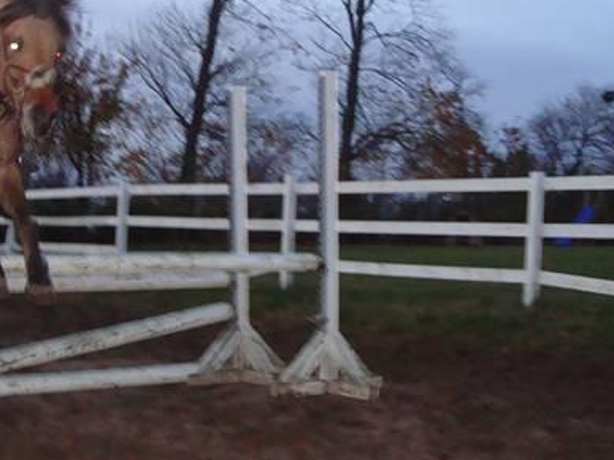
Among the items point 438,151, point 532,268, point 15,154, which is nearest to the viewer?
point 15,154

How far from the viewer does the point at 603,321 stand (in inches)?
322

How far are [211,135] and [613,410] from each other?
49.3 feet

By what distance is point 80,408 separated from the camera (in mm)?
5392

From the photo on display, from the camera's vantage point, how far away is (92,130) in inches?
578

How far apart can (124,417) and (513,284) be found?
21.0ft

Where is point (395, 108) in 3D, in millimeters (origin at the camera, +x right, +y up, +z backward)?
(1751, 2405, -21697)

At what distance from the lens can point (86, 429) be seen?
491cm

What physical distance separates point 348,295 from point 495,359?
3.03 meters

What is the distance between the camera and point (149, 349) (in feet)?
25.1

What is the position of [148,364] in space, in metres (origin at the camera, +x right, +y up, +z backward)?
(-1.01, -0.85, -6.94)

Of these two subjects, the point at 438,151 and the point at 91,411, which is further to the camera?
the point at 438,151

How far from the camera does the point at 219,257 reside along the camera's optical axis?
5415mm

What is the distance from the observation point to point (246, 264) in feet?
18.3

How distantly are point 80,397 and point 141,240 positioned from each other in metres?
10.8

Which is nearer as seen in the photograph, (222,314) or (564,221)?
(222,314)

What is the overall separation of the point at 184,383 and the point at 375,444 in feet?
5.16

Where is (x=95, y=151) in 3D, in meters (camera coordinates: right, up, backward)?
(-2.96, 1.10, -15.12)

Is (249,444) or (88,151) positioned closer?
(249,444)

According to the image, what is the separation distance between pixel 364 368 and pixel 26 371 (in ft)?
7.25

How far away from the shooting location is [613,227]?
8.67 metres

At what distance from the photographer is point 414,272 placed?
9624 millimetres

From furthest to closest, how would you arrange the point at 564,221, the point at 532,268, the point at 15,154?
the point at 564,221 → the point at 532,268 → the point at 15,154
